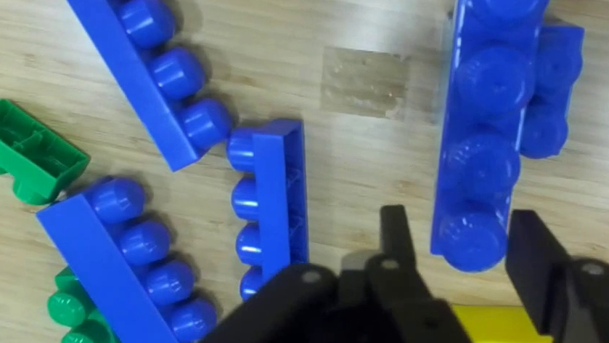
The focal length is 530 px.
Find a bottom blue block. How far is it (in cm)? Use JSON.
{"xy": [553, 86], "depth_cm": 23.8}
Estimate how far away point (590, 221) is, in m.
0.33
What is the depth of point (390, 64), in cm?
30.4
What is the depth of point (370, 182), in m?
0.33
